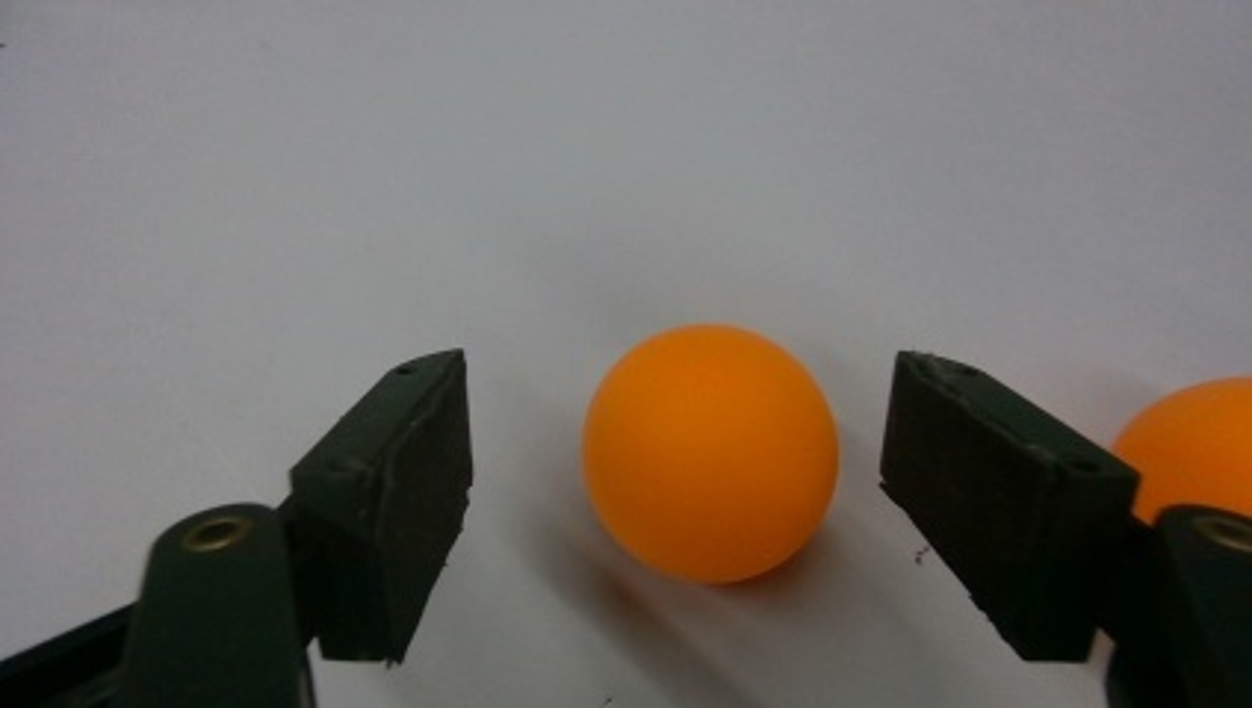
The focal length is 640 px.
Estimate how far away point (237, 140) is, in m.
0.170
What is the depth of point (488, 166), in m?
0.163
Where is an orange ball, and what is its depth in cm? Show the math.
Location: (713, 449)
Edges: (710, 325), (710, 582)
Size in pixels = 582 - 325 = 257 px
Physical size ≈ 3.8 cm
Depth = focal length * physical size / size in pixels = 640 * 3.8 / 257 = 9.5 cm
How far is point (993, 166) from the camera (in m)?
0.159
